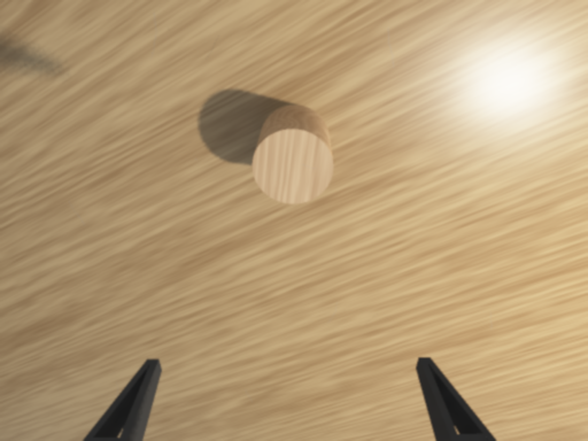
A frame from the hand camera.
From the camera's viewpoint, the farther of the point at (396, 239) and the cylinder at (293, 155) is the point at (396, 239).
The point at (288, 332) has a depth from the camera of 14.9 inches.
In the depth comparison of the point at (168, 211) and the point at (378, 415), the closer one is the point at (168, 211).
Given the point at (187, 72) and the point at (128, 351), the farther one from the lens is the point at (128, 351).
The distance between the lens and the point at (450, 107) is 10.2 inches.
